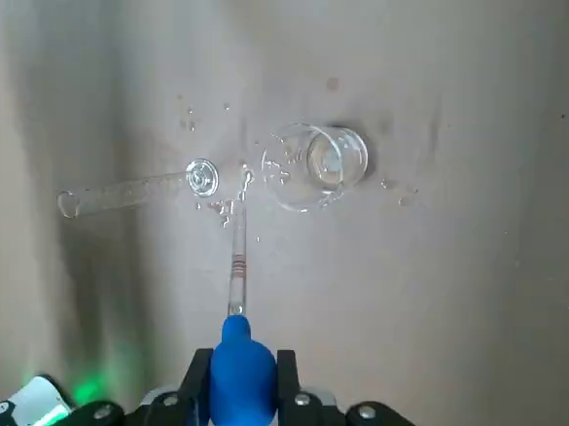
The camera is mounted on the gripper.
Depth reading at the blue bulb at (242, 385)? 0.128 m
